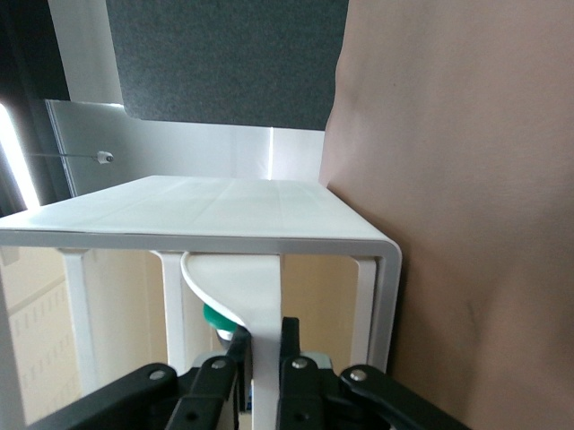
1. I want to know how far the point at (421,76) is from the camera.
Maybe 0.232m.
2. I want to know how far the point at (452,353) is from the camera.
Maybe 0.176m.
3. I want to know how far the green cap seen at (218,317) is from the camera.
Maybe 0.185m.
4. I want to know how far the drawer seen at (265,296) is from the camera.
Maybe 0.182m.
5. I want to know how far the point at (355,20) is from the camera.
Maybe 0.442m.
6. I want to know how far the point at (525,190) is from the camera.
Maybe 0.132m.
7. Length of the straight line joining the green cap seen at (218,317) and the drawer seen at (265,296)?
~0.029m
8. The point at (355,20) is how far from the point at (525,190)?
It's about 0.395m.
